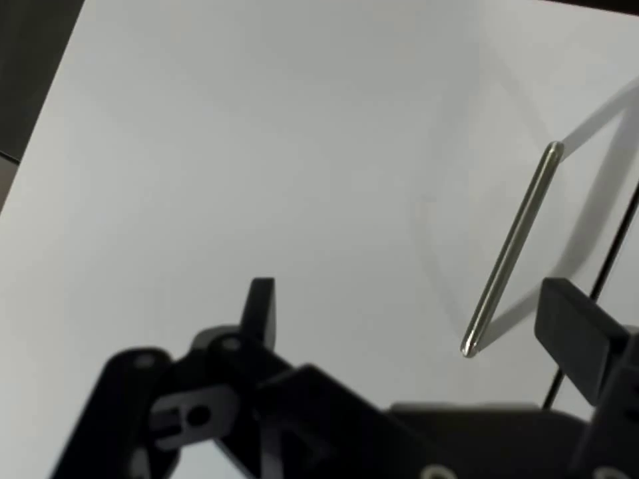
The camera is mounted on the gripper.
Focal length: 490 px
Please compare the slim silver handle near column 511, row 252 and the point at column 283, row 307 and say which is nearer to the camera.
The slim silver handle near column 511, row 252
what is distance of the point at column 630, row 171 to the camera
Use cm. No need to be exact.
24 centimetres
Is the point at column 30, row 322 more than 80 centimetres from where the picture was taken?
No
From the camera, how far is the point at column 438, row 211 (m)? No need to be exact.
0.27 metres
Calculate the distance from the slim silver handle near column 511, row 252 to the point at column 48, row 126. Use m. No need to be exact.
0.34 metres
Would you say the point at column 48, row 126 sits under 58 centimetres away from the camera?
Yes
